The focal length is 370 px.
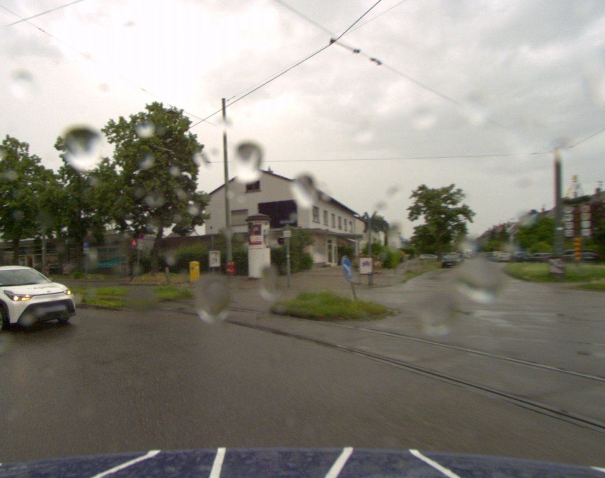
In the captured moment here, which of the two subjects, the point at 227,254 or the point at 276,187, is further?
the point at 276,187

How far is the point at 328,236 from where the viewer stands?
37.4 meters

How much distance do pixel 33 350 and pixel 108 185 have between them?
19478mm

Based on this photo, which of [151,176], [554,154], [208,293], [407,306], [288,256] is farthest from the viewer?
[288,256]

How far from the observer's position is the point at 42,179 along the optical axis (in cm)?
3039

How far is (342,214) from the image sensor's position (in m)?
45.7

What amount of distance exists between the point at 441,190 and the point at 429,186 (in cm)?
303

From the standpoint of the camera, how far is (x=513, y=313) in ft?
36.4

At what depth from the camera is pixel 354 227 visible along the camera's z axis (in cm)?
5296

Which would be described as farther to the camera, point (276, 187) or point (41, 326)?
point (276, 187)

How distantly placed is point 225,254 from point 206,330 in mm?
21004

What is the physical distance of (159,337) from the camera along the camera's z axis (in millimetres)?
7398

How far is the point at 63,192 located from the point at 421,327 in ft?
84.0

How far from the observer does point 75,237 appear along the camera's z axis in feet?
91.8

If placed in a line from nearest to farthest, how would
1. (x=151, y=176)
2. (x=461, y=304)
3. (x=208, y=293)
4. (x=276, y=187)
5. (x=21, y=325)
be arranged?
(x=21, y=325), (x=461, y=304), (x=208, y=293), (x=151, y=176), (x=276, y=187)

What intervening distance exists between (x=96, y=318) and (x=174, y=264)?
21.1 metres

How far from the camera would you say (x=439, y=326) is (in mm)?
8789

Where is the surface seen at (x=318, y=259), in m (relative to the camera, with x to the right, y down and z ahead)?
(1.06, 1.84, 34.41)

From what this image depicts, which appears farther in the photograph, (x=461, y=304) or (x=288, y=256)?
(x=288, y=256)

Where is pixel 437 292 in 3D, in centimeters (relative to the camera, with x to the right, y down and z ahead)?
(551, 237, 1772)

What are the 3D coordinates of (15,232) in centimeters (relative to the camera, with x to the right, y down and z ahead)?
(-2547, -67, 2877)

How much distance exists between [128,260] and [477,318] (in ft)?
101

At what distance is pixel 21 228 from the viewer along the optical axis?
93.6ft
